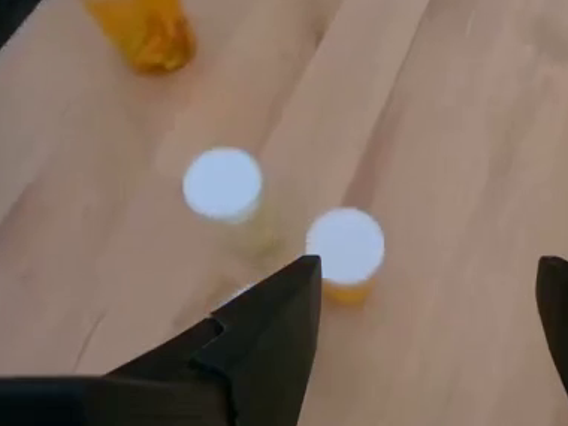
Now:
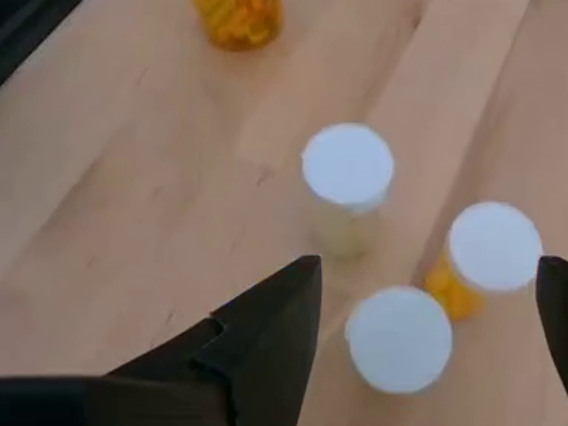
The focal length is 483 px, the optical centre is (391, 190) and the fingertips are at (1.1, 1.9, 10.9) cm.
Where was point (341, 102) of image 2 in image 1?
[250, 118]
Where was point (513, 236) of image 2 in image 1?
[360, 239]
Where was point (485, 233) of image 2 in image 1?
[338, 237]
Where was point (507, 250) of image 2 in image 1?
[355, 250]
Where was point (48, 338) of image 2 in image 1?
out of view
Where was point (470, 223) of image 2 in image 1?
[327, 228]
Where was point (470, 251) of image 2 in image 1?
[329, 252]
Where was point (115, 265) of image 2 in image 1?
[53, 275]
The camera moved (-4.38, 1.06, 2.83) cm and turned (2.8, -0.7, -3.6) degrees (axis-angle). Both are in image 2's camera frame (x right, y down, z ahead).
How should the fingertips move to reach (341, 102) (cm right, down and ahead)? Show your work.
Match in image 1: (250, 118)
Lens distortion: small
Without the rotation = (250, 118) rotated by (-2.8, 0.7, 3.6) degrees = (261, 134)
Shift in x = 261 - 341 = -80 px
Pixels from centre = 261 - 391 = -130 px
Depth = (focal length * move right - pixels from centre * move ahead) / shift = (483 * (-4.38) - (-130) * 2.83) / (-80) = (-2115.54 - (-367.9)) / (-80) = -1747.64 / (-80) = 21.8 cm
Right of the camera = (x - centre x) * depth / focal length = (341 - 391) * 21.8 / 483 = -2.3 cm
Down from the camera = (y - centre y) * depth / focal length = (102 - 190) * 21.8 / 483 = -4.0 cm
Offset = (right, down, depth) - fingertips = (-2.3, -4.0, 21.8) - (1.1, 1.9, 10.9) = (-3.4, -5.9, 10.9) cm
Is that point where the fingertips would close? no
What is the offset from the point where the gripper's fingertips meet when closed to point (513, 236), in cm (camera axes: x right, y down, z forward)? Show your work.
Match in image 1: (360, 239)
Lens distortion: small
Without the rotation = (360, 239) rotated by (-2.8, 0.7, 3.6) degrees = (362, 261)
Shift in x = 362 - 513 = -151 px
Pixels from centre = 362 - 391 = -29 px
Depth = (focal length * move right - pixels from centre * move ahead) / shift = (483 * (-4.38) - (-29) * 2.83) / (-151) = (-2115.54 - (-82.07)) / (-151) = -2033.47 / (-151) = 13.5 cm
Right of the camera = (x - centre x) * depth / focal length = (513 - 391) * 13.5 / 483 = 3.4 cm
Down from the camera = (y - centre y) * depth / focal length = (236 - 190) * 13.5 / 483 = 1.3 cm
Offset = (right, down, depth) - fingertips = (3.4, 1.3, 13.5) - (1.1, 1.9, 10.9) = (2.3, -0.6, 2.6) cm
Is that point where the fingertips would close? no
